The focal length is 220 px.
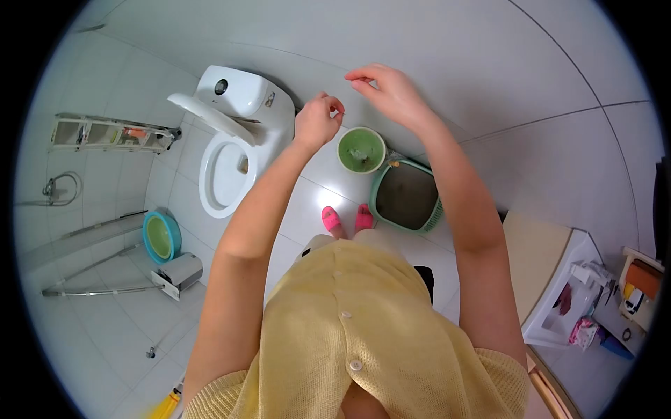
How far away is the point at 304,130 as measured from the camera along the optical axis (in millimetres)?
333

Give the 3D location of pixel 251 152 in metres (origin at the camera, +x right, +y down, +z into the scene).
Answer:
(-0.432, -0.285, 0.944)

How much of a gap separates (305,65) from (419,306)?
3.585ft

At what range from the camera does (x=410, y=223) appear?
121.7 centimetres

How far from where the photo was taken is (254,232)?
0.27 m

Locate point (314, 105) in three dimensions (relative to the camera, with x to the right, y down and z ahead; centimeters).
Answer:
(-4.6, -18.1, 33.3)

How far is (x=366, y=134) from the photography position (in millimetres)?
995

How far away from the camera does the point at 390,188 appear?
1251 millimetres

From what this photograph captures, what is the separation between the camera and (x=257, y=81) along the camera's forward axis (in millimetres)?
620

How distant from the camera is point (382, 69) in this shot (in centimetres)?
25.5

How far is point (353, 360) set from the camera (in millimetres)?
173

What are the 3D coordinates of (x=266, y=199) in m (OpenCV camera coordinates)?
(-0.103, -0.016, 0.283)

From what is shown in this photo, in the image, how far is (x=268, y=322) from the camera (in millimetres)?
214
